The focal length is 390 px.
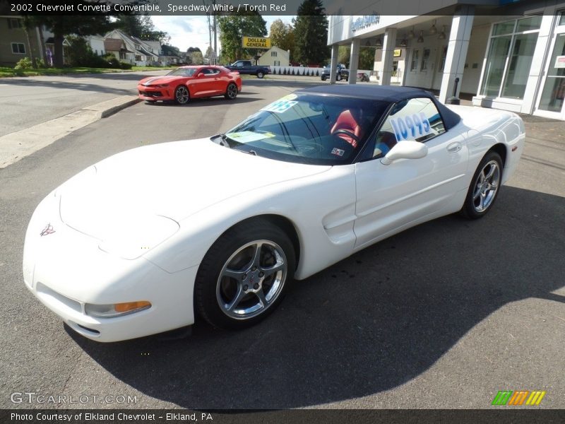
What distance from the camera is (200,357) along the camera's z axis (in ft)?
7.25

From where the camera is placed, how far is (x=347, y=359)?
223 cm

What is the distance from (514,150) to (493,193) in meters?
0.54

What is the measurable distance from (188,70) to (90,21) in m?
30.9

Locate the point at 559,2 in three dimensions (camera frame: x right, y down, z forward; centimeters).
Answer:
(786, -594, 1109)

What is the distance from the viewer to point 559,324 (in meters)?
2.57

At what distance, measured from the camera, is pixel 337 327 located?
249 centimetres

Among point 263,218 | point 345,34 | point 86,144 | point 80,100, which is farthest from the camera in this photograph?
point 345,34

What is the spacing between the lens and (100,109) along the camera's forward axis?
1140 cm

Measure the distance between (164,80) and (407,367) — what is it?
13564 mm

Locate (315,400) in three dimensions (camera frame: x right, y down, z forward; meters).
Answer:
(0.16, 0.94, 1.96)

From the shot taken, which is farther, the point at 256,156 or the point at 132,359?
the point at 256,156

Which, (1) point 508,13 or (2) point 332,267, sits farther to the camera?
(1) point 508,13

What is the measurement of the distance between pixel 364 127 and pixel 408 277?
1219 millimetres

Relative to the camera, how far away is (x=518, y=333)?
2.48m

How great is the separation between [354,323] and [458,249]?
1582 mm

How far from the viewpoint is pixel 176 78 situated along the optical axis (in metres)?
13.8

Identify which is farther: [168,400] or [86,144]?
[86,144]

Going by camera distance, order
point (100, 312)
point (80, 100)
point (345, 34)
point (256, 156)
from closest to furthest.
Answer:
point (100, 312) < point (256, 156) < point (80, 100) < point (345, 34)

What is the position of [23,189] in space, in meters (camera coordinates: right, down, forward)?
(-3.14, -0.27, 4.74)

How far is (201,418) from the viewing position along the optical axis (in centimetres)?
185

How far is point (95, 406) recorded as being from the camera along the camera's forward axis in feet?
6.23

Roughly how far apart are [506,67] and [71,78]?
76.6 ft
